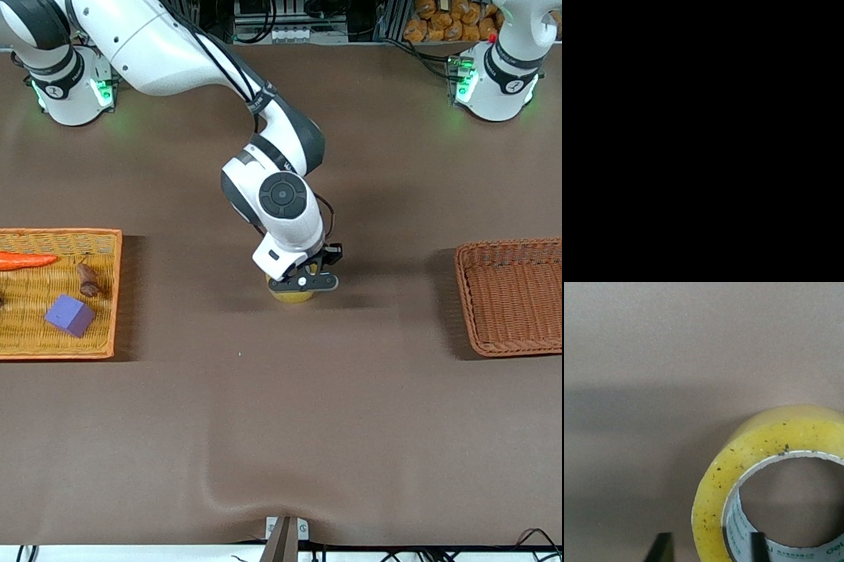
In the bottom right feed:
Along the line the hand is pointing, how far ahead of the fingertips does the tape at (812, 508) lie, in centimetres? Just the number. 3.8
